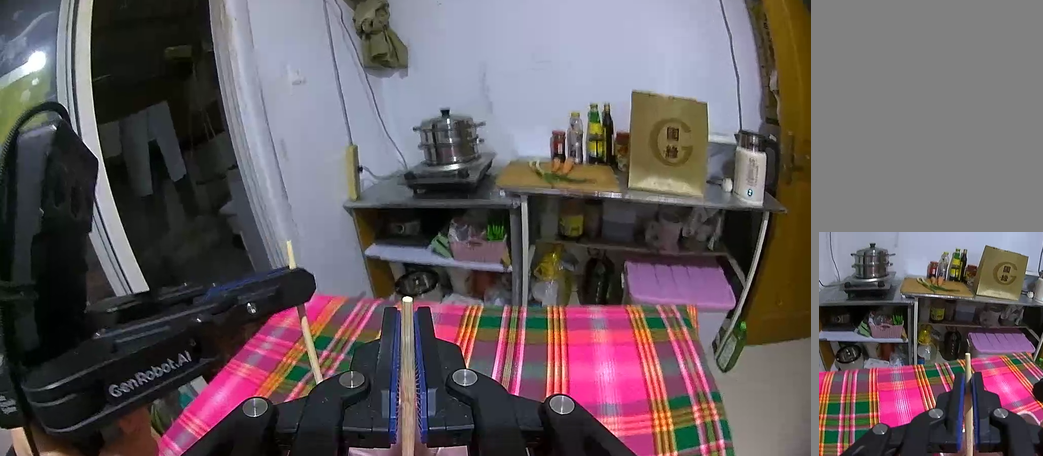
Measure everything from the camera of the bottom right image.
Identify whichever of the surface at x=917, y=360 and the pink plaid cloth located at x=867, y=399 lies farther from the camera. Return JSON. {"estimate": "surface at x=917, y=360"}
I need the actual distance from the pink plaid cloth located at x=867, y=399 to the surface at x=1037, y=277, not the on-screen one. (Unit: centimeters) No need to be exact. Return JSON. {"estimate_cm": 138}
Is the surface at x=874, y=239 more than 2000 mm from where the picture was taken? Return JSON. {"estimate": false}
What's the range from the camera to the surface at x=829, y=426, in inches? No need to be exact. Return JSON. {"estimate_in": 13}
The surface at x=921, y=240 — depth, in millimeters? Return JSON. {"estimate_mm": 1241}
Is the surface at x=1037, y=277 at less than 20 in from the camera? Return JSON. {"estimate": false}
